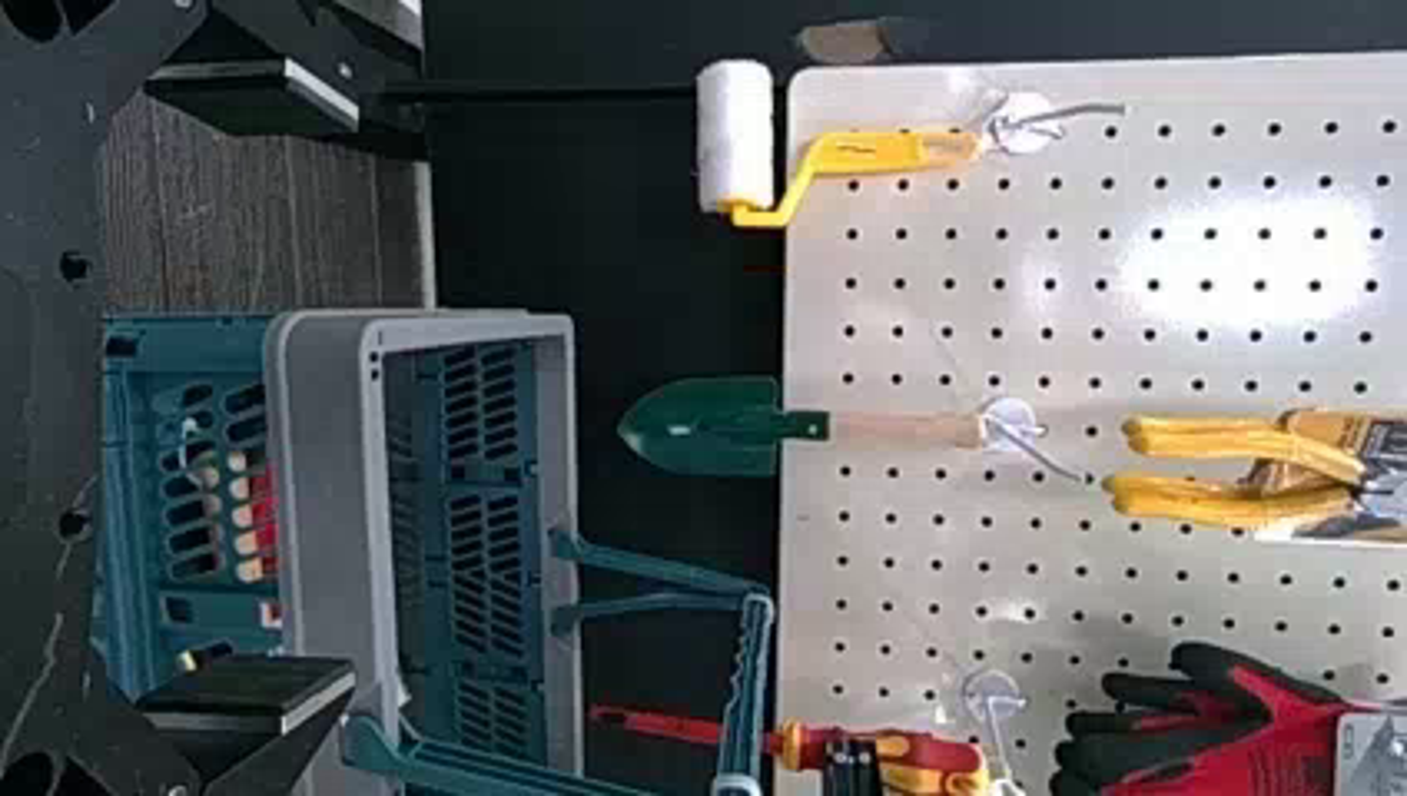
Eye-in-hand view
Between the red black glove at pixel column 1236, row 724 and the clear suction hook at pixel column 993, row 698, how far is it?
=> 12.5 centimeters
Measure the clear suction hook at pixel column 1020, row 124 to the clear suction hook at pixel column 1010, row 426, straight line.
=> 17.4 centimeters
